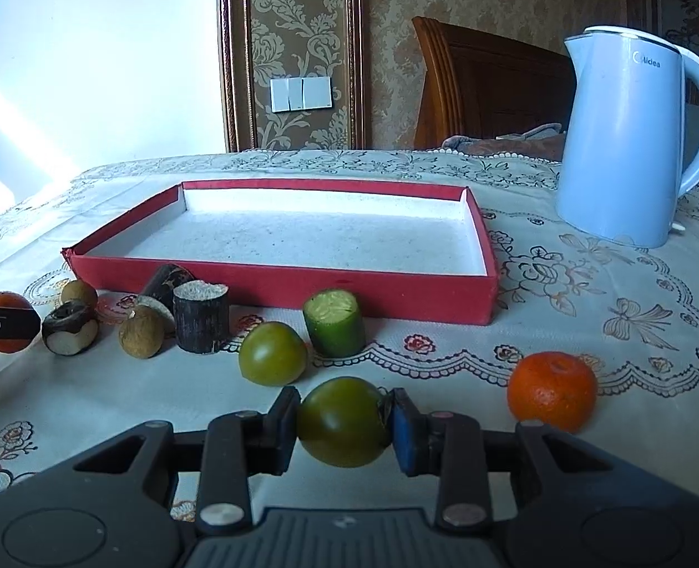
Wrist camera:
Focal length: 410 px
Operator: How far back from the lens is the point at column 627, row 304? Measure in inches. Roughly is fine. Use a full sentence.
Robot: The distance from the camera to the point at column 627, row 304 is 10 in.
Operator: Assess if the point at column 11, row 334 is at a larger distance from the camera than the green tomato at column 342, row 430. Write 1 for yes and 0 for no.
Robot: 1
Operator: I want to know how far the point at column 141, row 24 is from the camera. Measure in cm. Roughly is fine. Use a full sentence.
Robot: The depth of the point at column 141, row 24 is 78 cm.
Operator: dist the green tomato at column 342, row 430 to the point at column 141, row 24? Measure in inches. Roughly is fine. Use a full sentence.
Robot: The green tomato at column 342, row 430 and the point at column 141, row 24 sit about 42 in from each other.
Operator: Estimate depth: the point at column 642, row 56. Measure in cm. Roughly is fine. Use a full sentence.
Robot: In camera coordinates, the point at column 642, row 56 has a depth of 29 cm.
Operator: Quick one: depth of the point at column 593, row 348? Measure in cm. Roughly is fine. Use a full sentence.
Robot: The camera is separated from the point at column 593, row 348 by 22 cm.
